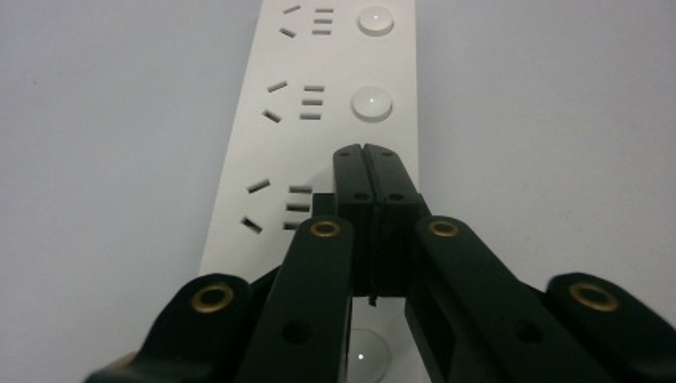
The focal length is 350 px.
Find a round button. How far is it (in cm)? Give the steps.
Location: (377, 19)
Edge pixels: (359, 21), (393, 21)
Apparent size = 393 - 359 = 34 px
Real size ≈ 1.4 cm
Depth = focal length · real size / apparent size = 350 · 1.4 / 34 = 14.4 cm
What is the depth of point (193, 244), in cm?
14.5
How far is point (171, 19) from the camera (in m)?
0.202
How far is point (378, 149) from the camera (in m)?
0.105
